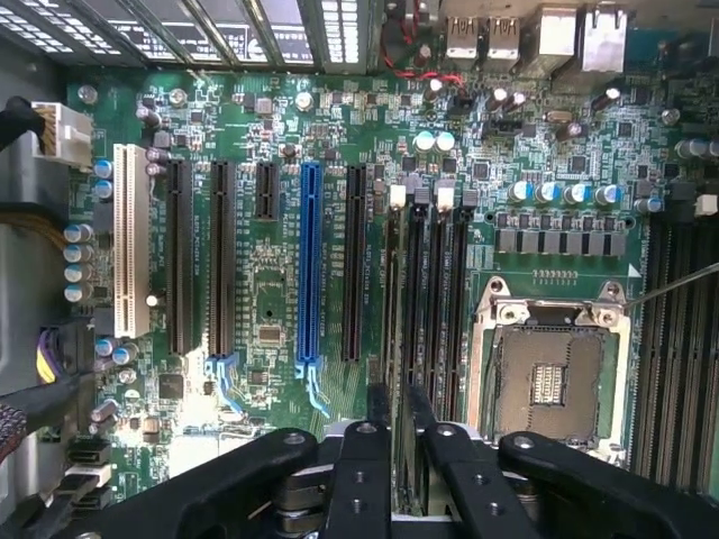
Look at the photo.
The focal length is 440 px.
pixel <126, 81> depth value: 7.9 in
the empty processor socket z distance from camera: 8.3 in
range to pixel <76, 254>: 7.8 in
